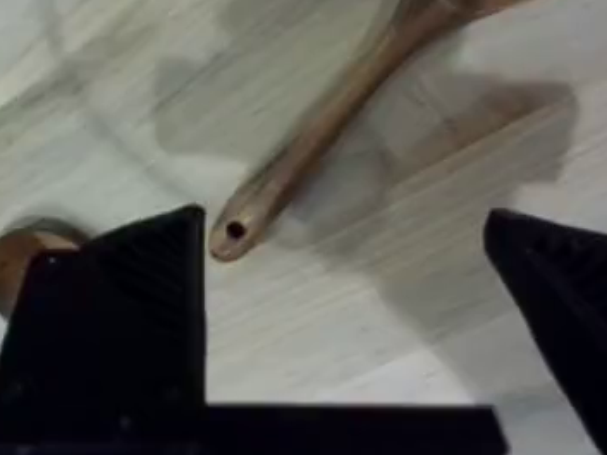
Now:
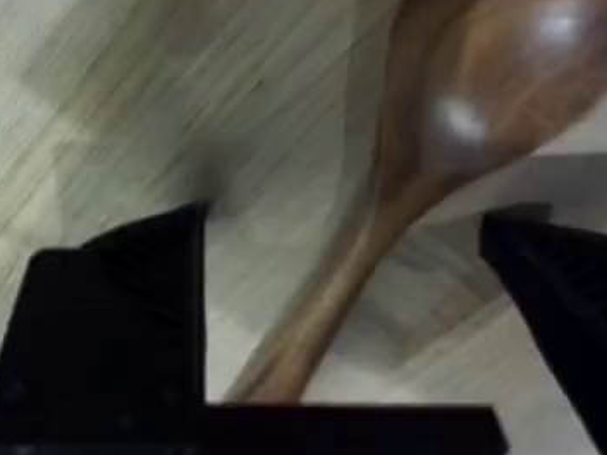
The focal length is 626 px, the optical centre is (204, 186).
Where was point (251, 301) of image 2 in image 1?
[285, 100]
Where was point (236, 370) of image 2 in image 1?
[257, 161]
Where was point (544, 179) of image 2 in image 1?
[524, 47]
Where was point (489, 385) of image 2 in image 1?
[446, 228]
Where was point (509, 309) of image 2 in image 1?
[476, 159]
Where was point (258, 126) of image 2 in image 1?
out of view
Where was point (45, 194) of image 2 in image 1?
out of view
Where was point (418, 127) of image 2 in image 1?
out of view
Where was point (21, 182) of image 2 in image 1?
out of view
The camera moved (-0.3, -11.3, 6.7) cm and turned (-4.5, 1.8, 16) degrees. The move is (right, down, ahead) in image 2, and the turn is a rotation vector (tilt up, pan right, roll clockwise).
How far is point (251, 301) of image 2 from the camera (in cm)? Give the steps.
In image 1: (285, 100)
Lens distortion: small
Corrected for the turn = (285, 100) rotated by (4.5, -1.8, -16) degrees = (232, 34)
Shift in y = 34 - 301 = -267 px
Pixels from centre = 34 - 186 = -152 px
Depth = (focal length * move down - pixels from centre * move ahead) / shift = (626 * (-11.3) - (-152) * 6.7) / (-267) = (-7073.8 - (-1018.4)) / (-267) = -6055.4 / (-267) = 22.7 cm
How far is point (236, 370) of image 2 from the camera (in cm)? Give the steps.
In image 1: (257, 161)
Lens distortion: small
Corrected for the turn = (257, 161) rotated by (4.5, -1.8, -16) degrees = (222, 101)
Shift in y = 101 - 370 = -269 px
Pixels from centre = 101 - 186 = -85 px
Depth = (focal length * move down - pixels from centre * move ahead) / shift = (626 * (-11.3) - (-85) * 6.7) / (-269) = (-7073.8 - (-569.5)) / (-269) = -6504.3 / (-269) = 24.2 cm
